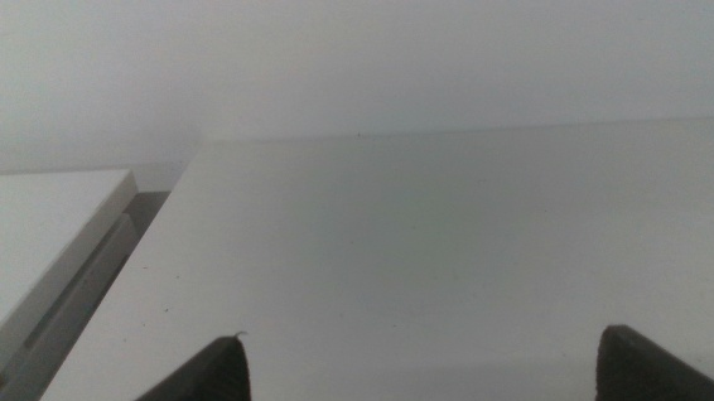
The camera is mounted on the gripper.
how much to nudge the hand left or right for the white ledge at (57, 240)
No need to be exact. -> 28 cm to the left or so.
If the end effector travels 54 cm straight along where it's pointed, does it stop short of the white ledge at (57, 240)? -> No.
